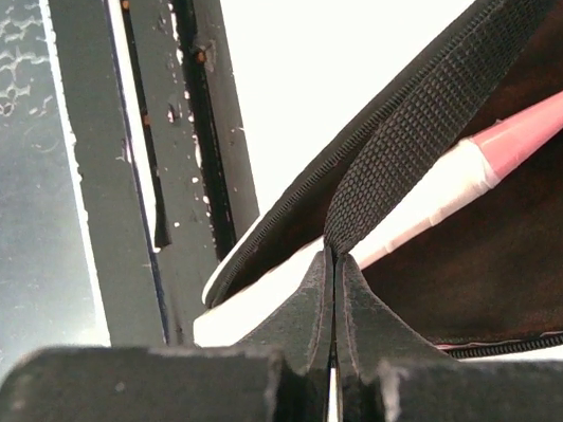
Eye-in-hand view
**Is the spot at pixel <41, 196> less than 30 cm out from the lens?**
nope

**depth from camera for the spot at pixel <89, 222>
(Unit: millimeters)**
403 mm

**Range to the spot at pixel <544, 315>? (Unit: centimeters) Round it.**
23 cm

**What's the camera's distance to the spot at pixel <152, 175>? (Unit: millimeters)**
377 mm

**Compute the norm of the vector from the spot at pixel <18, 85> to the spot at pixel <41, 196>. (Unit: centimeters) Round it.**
10 cm

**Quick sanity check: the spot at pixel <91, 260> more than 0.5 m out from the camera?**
nope

